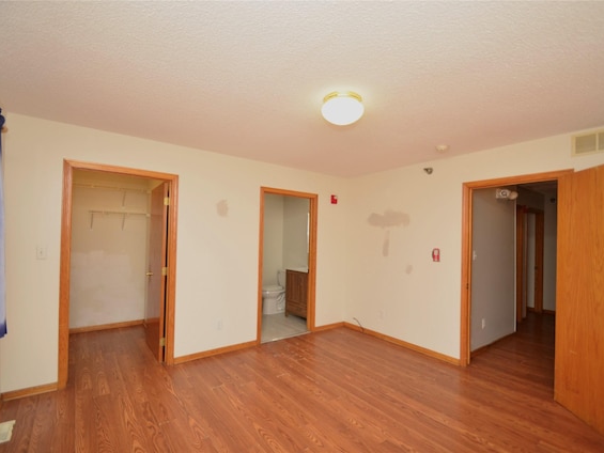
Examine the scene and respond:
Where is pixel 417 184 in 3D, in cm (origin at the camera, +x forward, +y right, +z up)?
(389, 154, 56)

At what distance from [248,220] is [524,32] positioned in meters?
3.17

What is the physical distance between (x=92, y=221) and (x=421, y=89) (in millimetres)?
4640

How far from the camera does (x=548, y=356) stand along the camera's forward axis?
3.61 meters

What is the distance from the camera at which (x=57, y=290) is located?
2.75 meters

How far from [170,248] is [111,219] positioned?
187 cm

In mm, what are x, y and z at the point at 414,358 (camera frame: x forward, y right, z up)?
(3564, 1373, -1610)

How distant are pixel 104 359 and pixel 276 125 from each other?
3.22 m

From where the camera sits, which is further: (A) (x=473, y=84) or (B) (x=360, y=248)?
(B) (x=360, y=248)

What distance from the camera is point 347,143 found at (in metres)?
3.12

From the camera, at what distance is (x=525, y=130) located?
2636 mm

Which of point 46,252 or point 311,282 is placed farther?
point 311,282

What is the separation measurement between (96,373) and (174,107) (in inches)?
109

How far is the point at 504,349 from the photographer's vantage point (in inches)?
152

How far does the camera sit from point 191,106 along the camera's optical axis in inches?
91.1

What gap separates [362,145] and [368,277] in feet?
7.11

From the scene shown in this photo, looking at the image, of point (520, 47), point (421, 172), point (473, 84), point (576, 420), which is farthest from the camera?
point (421, 172)

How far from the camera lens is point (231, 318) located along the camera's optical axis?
3755 mm

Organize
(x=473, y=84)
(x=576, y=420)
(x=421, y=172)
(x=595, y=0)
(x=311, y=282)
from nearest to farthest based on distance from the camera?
(x=595, y=0) → (x=473, y=84) → (x=576, y=420) → (x=421, y=172) → (x=311, y=282)

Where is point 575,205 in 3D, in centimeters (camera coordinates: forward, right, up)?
(251, 237, 18)

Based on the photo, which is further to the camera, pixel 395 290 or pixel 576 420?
pixel 395 290

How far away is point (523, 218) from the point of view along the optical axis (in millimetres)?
5208

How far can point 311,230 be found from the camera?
4568 mm
